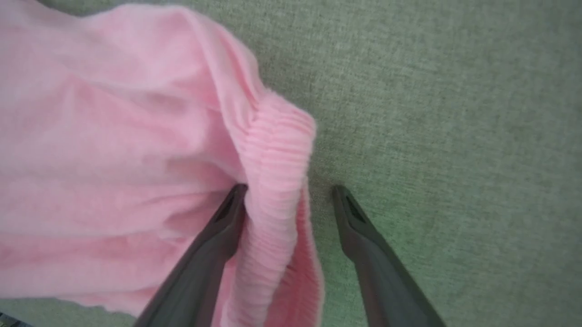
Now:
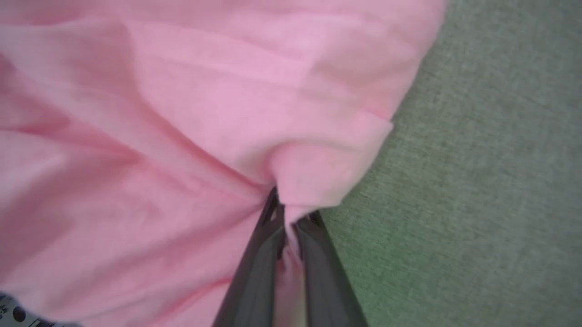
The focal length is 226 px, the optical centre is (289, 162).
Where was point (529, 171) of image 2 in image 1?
[423, 143]
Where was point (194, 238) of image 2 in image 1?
[115, 251]
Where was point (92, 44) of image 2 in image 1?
out of view
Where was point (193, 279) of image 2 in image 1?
[121, 286]
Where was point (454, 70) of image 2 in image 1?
[327, 52]
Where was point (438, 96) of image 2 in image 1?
[314, 82]
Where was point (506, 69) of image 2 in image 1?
[385, 40]
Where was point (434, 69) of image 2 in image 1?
[306, 55]
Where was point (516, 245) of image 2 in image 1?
[419, 220]
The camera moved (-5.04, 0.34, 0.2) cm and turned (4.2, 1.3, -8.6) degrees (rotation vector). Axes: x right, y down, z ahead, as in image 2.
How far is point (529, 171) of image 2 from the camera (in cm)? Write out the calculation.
Same point in image 1: (423, 143)
Lens distortion: too large to triangulate
Depth by eye ~ 9.3 cm
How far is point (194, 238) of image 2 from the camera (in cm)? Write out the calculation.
Same point in image 1: (115, 251)
Lens distortion: small
With the camera's turn undone = (115, 251) rotated by (-4.2, -1.3, 8.6) degrees = (88, 243)
Parallax in x = 88 - 194 = -106 px
Pixels from centre = 88 - 289 = -201 px
Depth = (focal length * move right - pixels from centre * move ahead) / parallax = (226 * (-5.04) - (-201) * 0.2) / (-106) = (-1139.04 - (-40.2)) / (-106) = -1098.84 / (-106) = 10.4 cm
